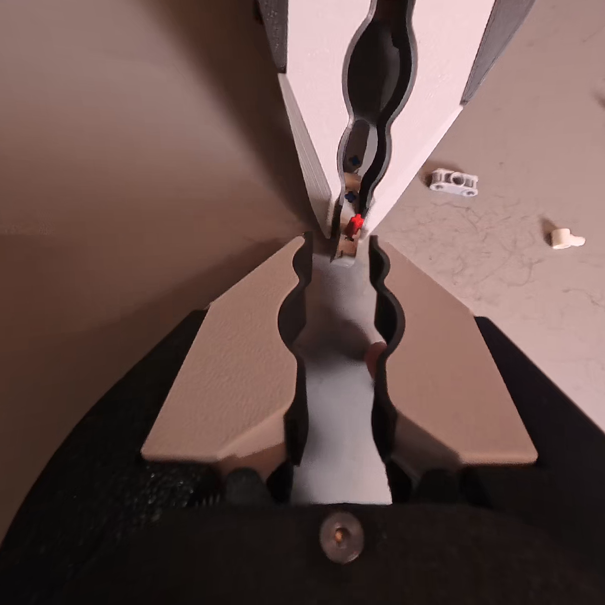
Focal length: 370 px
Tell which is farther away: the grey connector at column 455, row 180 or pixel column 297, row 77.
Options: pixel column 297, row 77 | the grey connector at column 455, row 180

the grey connector at column 455, row 180

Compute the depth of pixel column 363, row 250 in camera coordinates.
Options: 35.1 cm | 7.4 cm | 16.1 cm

16.1 cm

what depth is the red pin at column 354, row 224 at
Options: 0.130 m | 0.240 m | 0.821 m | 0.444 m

0.130 m

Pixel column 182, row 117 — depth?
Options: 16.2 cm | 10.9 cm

16.2 cm

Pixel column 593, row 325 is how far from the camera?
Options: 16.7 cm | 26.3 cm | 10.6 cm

16.7 cm

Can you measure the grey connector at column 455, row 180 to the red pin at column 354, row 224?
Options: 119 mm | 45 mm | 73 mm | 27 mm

73 mm

